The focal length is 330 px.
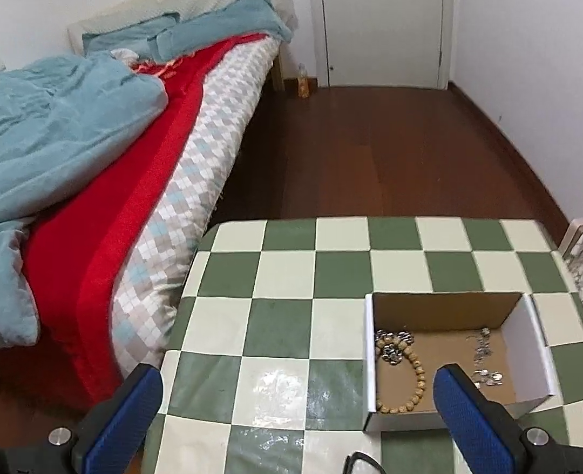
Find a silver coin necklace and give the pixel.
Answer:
(496, 377)

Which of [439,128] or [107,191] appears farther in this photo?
[439,128]

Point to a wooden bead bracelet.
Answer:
(420,384)

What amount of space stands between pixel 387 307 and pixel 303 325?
0.329 feet

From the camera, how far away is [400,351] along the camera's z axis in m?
0.320

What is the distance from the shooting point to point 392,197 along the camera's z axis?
1185mm

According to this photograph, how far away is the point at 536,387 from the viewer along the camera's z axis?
22.6 centimetres

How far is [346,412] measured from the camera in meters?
0.286

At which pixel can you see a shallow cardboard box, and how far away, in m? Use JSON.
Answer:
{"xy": [534, 367], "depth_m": 0.236}

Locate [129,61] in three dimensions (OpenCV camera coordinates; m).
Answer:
(-0.897, -1.001, 1.505)

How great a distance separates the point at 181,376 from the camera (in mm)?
328

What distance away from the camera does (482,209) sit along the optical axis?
1106 millimetres

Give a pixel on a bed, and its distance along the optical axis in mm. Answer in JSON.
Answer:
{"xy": [164, 162], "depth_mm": 601}

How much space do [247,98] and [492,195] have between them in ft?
3.278

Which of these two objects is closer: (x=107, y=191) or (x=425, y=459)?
(x=425, y=459)

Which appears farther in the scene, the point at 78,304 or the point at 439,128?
the point at 439,128

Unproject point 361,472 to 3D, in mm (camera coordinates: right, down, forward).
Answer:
(64, 211, 241)

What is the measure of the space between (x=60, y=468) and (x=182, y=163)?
0.632 m

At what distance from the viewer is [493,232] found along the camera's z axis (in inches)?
17.16

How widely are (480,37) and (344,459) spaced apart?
2.040m

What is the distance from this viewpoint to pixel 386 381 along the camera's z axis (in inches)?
11.92

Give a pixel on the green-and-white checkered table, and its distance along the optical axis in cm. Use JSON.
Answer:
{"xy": [272, 313], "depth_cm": 37.9}
